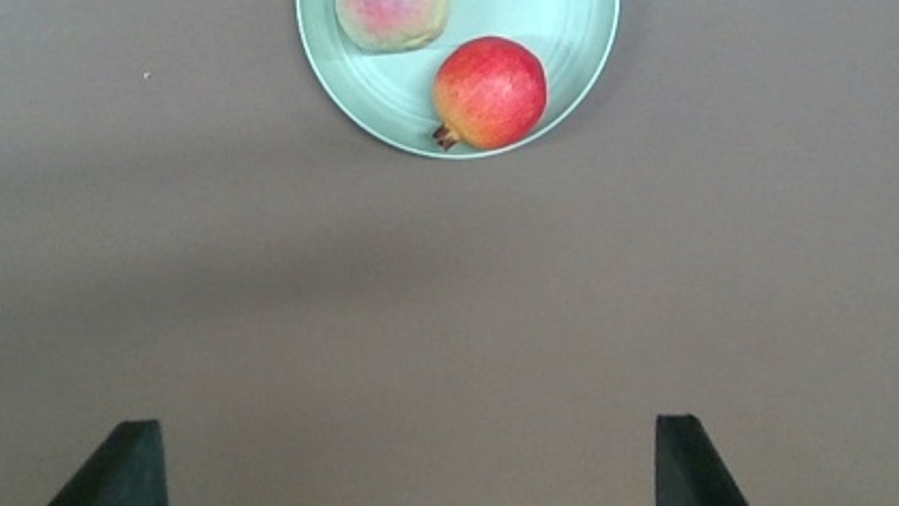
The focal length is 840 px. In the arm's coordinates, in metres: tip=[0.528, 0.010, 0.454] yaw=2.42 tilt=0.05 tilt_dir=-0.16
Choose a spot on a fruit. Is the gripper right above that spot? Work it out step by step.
Fruit: pixel (491, 82)
Going straight down, the gripper lands at: (469, 135)
Error right in the picture ~ 0.016 m
Error up in the picture ~ 0.035 m
Picture right, in the arm's axes = (cos(yaw), sin(yaw)) = (cos(2.42), sin(2.42)) = (-0.751, 0.661)
Picture up, in the arm's axes = (-sin(yaw), cos(yaw)) = (-0.661, -0.751)
Move = error right * picture right + error up * picture up = 0.016 * (-0.751, 0.661) + 0.035 * (-0.661, -0.751) = (-0.035, -0.016) m
New position = tip + move = (0.528, 0.010) + (-0.035, -0.016) = (0.493, -0.006) m
Distance to move = sqrt((-0.035)**2 + (-0.016)**2) = 0.038 m
Lined up (within 0.02 m)? 0.038 >= 0.02, so no
